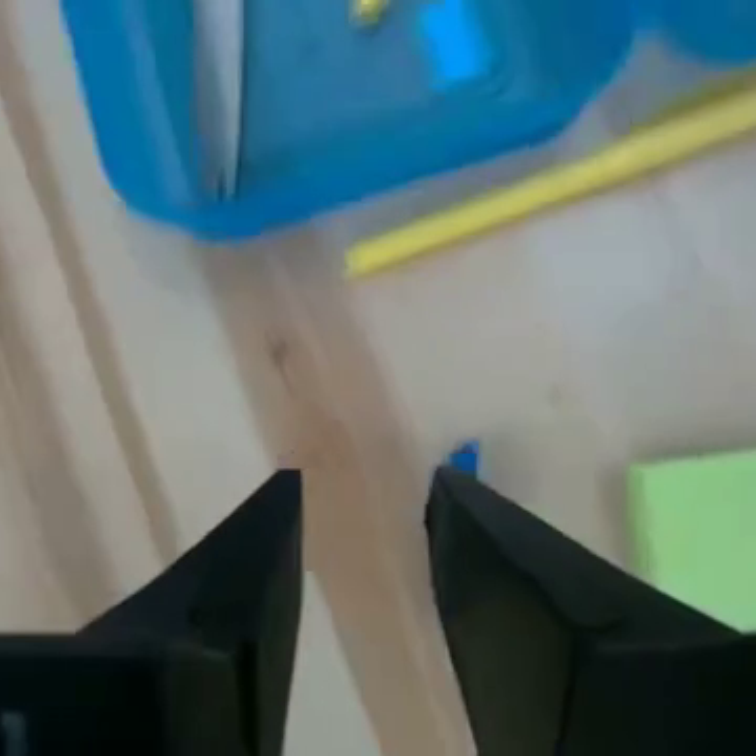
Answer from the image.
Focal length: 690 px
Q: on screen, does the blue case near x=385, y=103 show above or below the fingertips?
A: The blue case near x=385, y=103 appears above the fingertips in the photo.
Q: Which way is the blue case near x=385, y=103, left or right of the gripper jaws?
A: The side of the gripper that the blue case near x=385, y=103 is on is the right.
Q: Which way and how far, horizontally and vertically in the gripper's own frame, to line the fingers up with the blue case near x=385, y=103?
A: To line the gripper up with the blue case near x=385, y=103 in its own frame, it should move 1.5 cm to the right and 6.2 cm up.
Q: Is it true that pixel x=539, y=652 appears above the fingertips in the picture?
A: No.
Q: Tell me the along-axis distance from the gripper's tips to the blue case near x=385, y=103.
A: Depth-wise, along the approach, the blue case near x=385, y=103 lies in front of the fingers by 12.0 cm.
